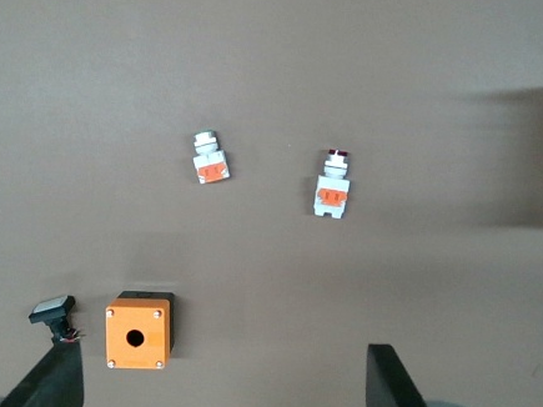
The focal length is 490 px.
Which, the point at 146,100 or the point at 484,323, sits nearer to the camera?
the point at 146,100

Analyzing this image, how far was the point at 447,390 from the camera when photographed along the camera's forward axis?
0.66 m

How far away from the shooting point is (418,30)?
0.60m

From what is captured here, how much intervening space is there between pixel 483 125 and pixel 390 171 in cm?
13.0

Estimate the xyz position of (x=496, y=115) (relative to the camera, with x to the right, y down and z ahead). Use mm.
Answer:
(282, -111, 612)

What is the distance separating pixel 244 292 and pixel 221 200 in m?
0.13

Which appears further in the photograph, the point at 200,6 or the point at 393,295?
the point at 393,295

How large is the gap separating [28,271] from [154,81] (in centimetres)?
30.3

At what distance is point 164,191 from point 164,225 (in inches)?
1.74

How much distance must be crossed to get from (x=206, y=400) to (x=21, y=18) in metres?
0.55

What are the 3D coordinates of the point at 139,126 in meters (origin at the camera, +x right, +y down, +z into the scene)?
(-0.169, -0.098, 0.609)

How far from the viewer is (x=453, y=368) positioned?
2.152 feet

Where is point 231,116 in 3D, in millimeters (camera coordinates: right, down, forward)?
(-51, -110, 609)

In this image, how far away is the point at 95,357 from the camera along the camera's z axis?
65.1 cm

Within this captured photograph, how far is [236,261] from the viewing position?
634 mm

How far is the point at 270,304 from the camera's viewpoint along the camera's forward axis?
64.2 centimetres

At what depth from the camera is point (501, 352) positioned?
65.4cm

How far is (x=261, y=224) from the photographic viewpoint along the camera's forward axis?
62.8 cm

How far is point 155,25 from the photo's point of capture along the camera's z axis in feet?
1.94

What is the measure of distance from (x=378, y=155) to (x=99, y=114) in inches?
14.16
